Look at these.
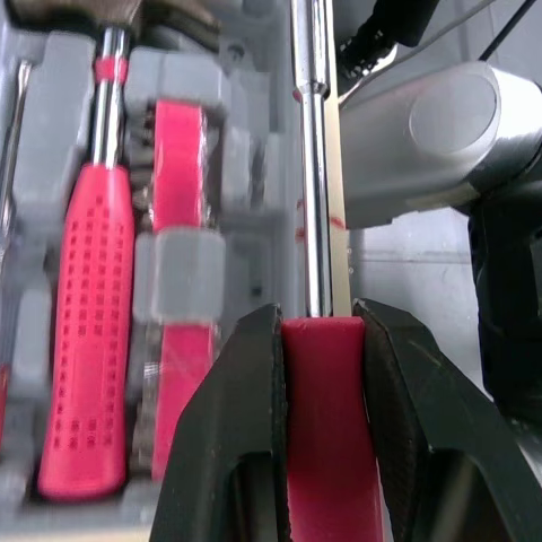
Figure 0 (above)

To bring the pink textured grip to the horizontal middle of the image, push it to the right.
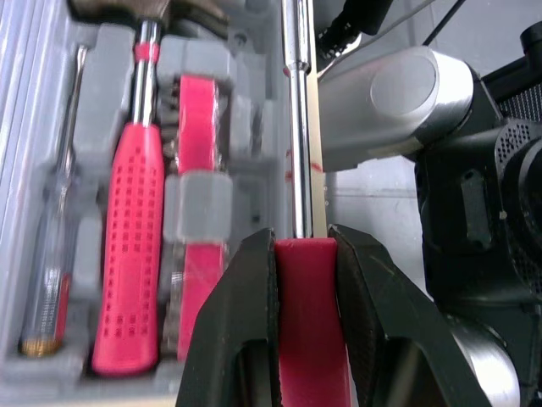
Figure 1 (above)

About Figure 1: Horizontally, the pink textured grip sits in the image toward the left.
